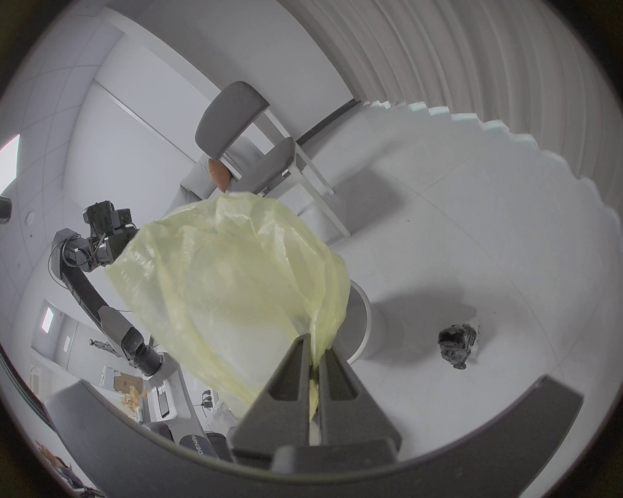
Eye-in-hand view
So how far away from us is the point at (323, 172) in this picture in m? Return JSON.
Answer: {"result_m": 1.20}
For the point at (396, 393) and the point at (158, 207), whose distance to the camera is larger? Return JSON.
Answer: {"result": "point at (158, 207)"}
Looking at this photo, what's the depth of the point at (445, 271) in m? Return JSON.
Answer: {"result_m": 0.44}
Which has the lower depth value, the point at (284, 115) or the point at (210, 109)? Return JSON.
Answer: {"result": "point at (210, 109)"}
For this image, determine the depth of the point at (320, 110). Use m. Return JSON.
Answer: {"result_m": 1.68}
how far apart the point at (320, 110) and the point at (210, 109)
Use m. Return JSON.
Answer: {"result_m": 1.64}
